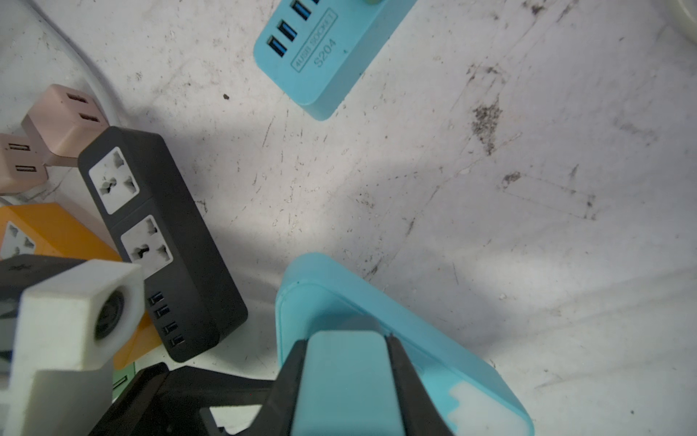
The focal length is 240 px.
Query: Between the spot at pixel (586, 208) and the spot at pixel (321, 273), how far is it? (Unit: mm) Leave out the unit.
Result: 154
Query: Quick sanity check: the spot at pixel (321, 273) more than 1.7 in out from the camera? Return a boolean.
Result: True
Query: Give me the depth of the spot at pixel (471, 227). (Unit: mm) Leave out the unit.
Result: 154
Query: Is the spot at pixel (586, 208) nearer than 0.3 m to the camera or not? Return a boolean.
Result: True
